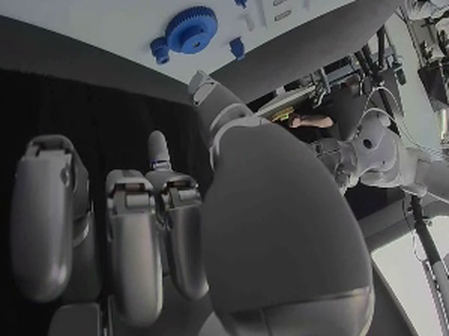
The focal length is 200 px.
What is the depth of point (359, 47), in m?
0.571
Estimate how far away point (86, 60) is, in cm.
18.7
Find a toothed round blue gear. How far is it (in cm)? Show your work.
Pixel: (192, 30)
Edges: (191, 8), (191, 53)
Apparent size = 53 - 8 = 45 px
Real size ~ 4.4 cm
Depth = focal length * real size / apparent size = 200 * 4.4 / 45 = 19.6 cm
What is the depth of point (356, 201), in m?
2.344
